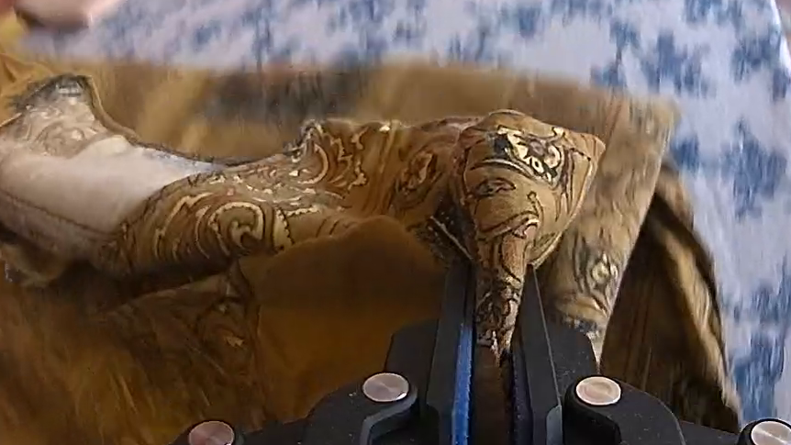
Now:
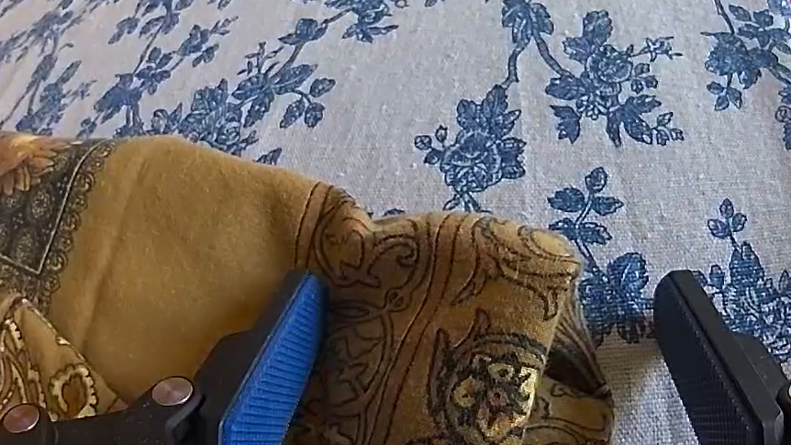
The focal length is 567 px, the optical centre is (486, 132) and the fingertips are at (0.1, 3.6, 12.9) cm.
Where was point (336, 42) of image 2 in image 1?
[508, 43]
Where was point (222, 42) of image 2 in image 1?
[425, 36]
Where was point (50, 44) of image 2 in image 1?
[263, 30]
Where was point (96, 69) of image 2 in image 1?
[320, 47]
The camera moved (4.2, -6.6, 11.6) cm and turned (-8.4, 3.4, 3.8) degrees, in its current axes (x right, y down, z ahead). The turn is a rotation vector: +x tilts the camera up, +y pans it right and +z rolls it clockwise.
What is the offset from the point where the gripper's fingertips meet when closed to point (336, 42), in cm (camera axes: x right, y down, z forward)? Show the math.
Same point in image 1: (508, 43)
Lens distortion: small
With the camera's turn undone = (508, 43) rotated by (8.4, -3.4, -3.8) degrees = (466, -45)
Shift in x = 466 − 336 = 130 px
Pixels from centre = 466 − 486 = -20 px
Depth = (focal length × move right − pixels from centre × move ahead) / shift = (567 × 4.2 − (-20) × 11.6) / 130 = (2381.4 − (-232)) / 130 = 2613.4 / 130 = 20.1 cm
Right of the camera ≈ -5.5 cm
Down from the camera ≈ -3.3 cm
From the fingertips = (right, down, depth) − fingertips = (-5.5, -3.3, 20.1) − (0.1, 3.6, 12.9) = (-5.6, -6.9, 7.2) cm
If I closed now, would that point be between the fingertips? no
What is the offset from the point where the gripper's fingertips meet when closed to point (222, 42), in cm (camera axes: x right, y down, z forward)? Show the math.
Same point in image 1: (425, 36)
Lens distortion: too large to triangulate
Depth ≈ 20.3 cm
Right of the camera ≈ -10.4 cm
Down from the camera ≈ -3.5 cm
From the fingertips = (right, down, depth) − fingertips = (-10.4, -3.5, 20.3) − (0.1, 3.6, 12.9) = (-10.5, -7.1, 7.4) cm
If I closed now, would that point be between the fingertips? no
